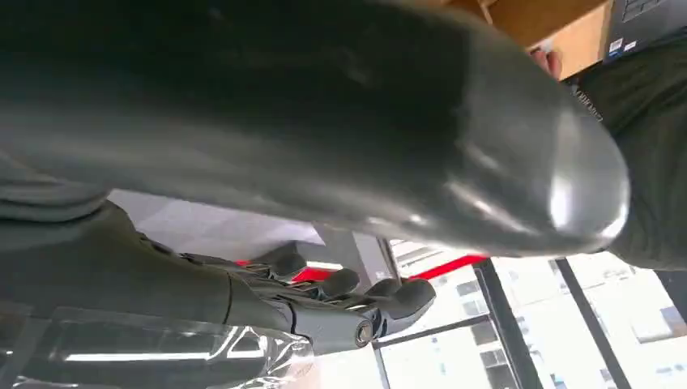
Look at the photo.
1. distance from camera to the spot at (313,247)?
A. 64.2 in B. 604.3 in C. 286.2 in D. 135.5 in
D
